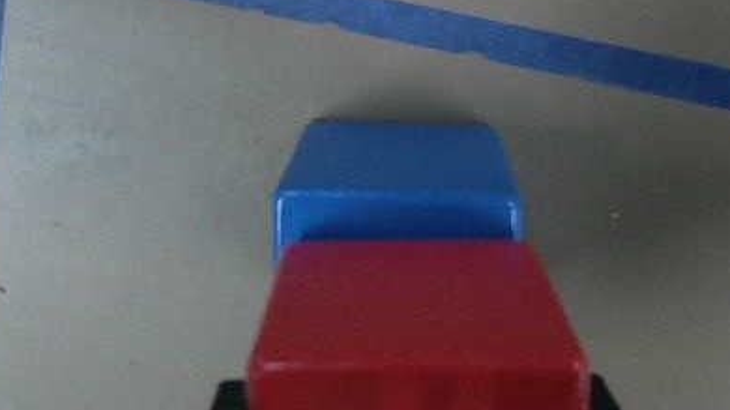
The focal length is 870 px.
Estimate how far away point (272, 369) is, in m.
0.128
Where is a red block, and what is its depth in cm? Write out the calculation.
Pixel: (420, 367)
Edges: (249, 400), (588, 400)
Span in pixels = 588 - 249 = 339 px
Physical span ≈ 5.0 cm
Distance from the camera = focal length * physical span / span in pixels = 870 * 5.0 / 339 = 12.8 cm
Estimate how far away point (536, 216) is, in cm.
22.2
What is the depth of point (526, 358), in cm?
12.7
